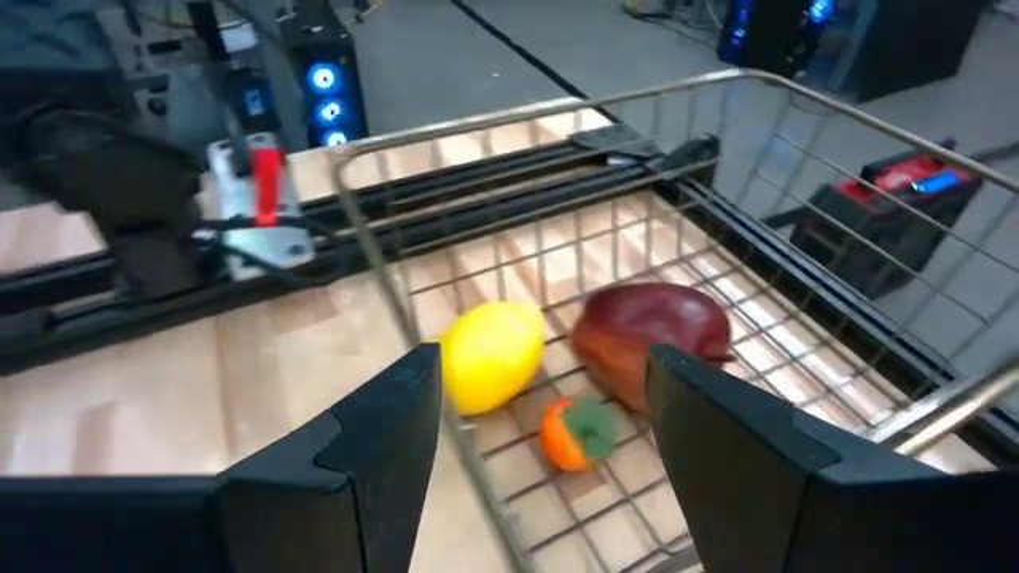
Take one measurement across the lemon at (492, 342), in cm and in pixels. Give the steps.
True size: about 5.3 cm
Opposite edges: (490, 303), (496, 408)
Size in the image = sqrt((496 - 490)^2 + (408 - 303)^2) = 105 px
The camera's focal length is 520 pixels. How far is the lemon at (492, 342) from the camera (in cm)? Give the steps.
Distance from the camera = focal length * true size / size in the image = 520 * 5.3 / 105 = 26.2 cm
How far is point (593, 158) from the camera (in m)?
0.451
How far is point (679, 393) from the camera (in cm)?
9.8
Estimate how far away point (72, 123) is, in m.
0.230
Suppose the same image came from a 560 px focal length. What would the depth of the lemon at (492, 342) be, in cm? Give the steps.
Distance from the camera = focal length * true size / size in the image = 560 * 5.3 / 105 = 28.3 cm
